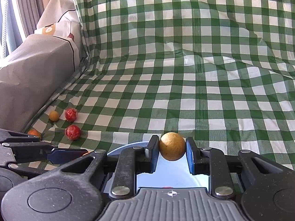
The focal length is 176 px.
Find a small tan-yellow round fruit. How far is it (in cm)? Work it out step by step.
Pixel: (172, 145)
Edge pixels: (172, 131), (172, 161)
Size in the image = 161 - 131 = 30 px
Actual size ≈ 2.2 cm
Distance from the camera = focal length * actual size / size in the image = 176 * 2.2 / 30 = 12.9 cm
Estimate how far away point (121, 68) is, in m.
0.54
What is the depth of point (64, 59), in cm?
45.5
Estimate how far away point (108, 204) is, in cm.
4.9
